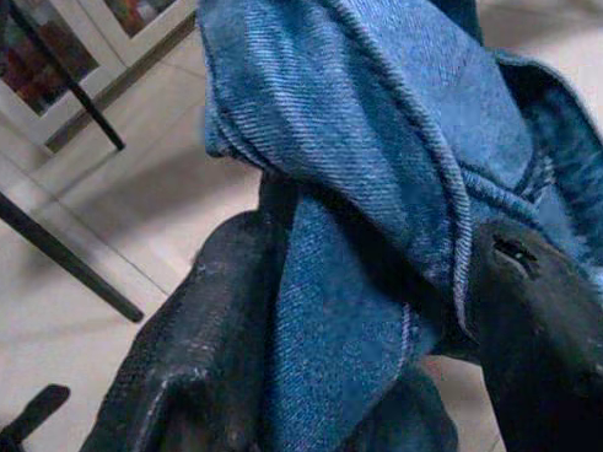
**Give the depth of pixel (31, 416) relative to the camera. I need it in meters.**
about 0.974 m

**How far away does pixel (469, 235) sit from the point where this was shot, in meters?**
about 0.087 m

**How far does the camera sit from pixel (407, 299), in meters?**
about 0.097 m

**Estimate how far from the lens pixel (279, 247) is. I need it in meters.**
about 0.091 m

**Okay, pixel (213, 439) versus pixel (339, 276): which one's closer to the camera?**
pixel (213, 439)

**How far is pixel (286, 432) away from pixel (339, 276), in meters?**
about 0.027 m

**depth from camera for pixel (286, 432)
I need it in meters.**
about 0.083 m

